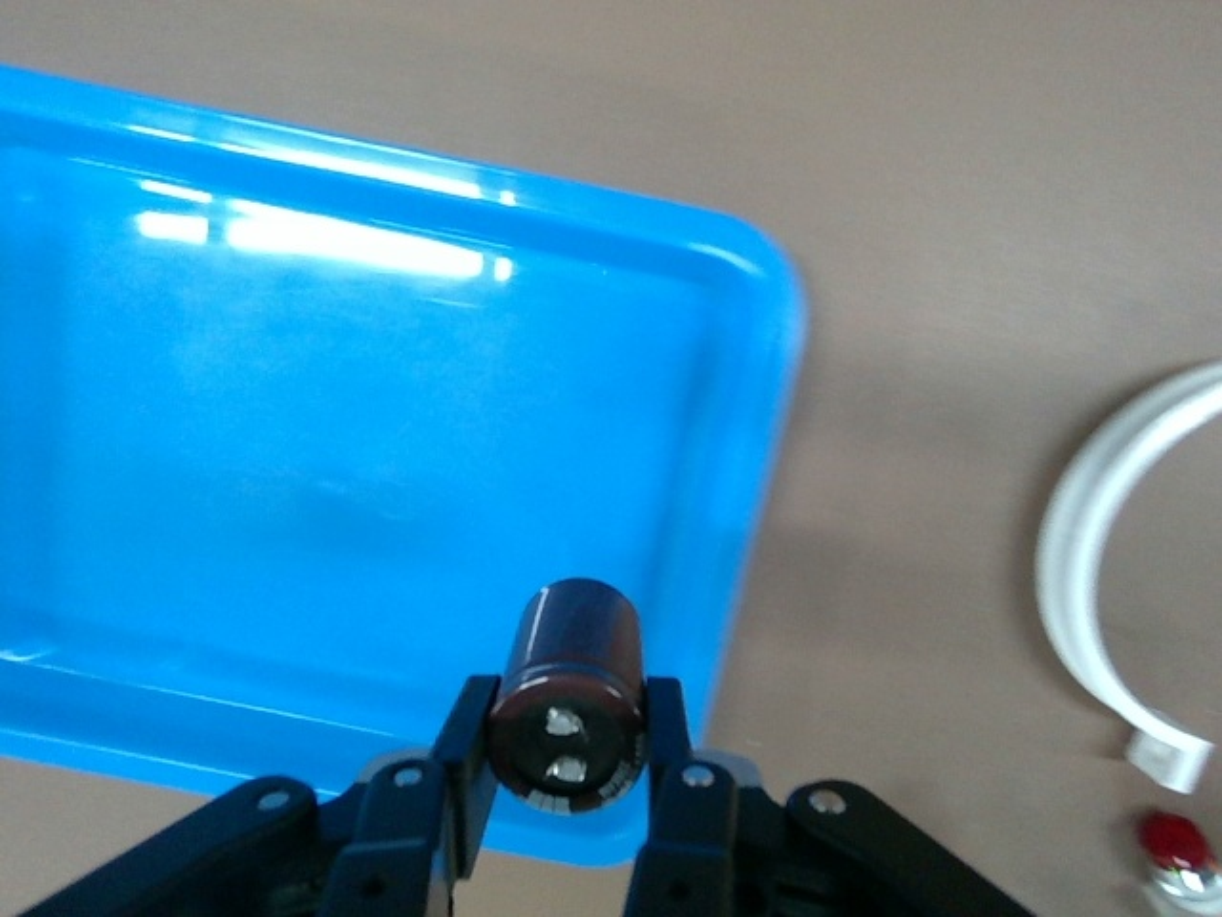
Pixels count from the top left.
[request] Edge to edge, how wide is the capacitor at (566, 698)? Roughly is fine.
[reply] 28mm
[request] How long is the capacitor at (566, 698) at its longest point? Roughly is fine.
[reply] 53mm
